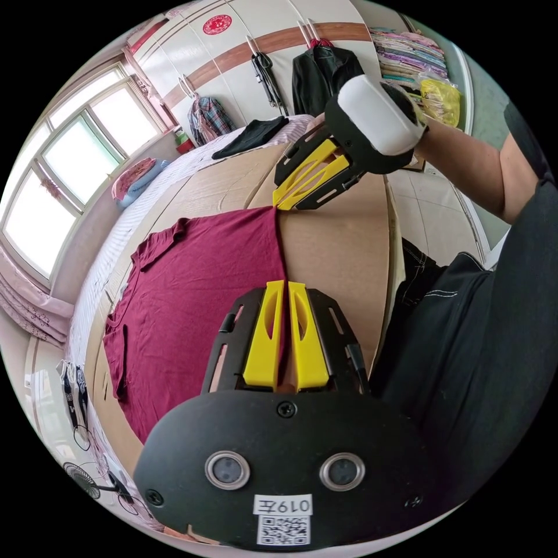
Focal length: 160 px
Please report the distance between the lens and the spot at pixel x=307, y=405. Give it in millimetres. 48mm
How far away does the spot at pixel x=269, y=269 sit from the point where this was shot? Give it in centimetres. 28.0cm
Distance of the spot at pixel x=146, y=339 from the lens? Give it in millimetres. 313mm
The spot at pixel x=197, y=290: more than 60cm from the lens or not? no
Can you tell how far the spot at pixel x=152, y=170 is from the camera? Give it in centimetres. 150.4cm
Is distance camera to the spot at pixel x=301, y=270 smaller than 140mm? no
